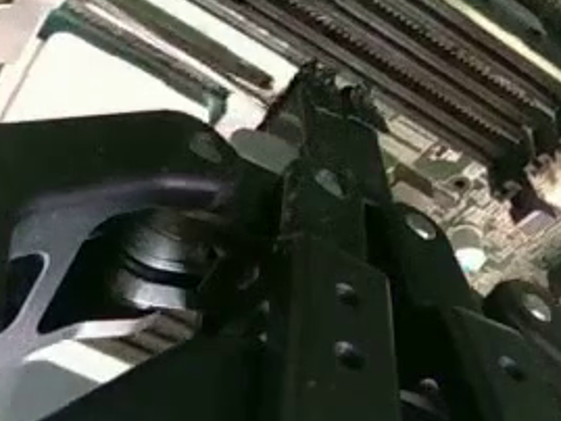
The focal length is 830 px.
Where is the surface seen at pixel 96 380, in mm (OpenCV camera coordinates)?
(-58, 53, 262)

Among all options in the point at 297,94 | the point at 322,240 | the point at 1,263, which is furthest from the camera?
the point at 297,94

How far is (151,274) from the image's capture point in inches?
4.25

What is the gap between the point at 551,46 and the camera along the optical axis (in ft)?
0.517

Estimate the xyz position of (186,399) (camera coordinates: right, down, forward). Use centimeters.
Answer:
(-0.9, 1.7, 7.8)

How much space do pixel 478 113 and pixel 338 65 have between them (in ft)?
0.105

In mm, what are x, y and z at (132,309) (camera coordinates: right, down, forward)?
(-19, 13, 107)

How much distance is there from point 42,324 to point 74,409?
30 mm

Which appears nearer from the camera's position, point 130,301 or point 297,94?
point 130,301

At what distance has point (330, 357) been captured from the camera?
3.21 inches

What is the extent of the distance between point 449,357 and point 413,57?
90 millimetres

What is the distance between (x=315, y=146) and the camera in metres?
0.133

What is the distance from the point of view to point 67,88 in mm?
178

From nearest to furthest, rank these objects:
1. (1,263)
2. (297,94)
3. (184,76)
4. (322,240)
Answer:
(1,263)
(322,240)
(297,94)
(184,76)

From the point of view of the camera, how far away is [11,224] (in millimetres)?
82

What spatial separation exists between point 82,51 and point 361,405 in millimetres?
117

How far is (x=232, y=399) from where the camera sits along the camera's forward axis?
0.263ft

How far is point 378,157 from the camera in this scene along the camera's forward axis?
140 mm

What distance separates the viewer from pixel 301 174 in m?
0.120

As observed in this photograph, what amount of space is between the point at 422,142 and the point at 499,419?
0.370ft

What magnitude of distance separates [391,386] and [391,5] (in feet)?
0.333

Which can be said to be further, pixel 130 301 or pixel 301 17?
pixel 301 17
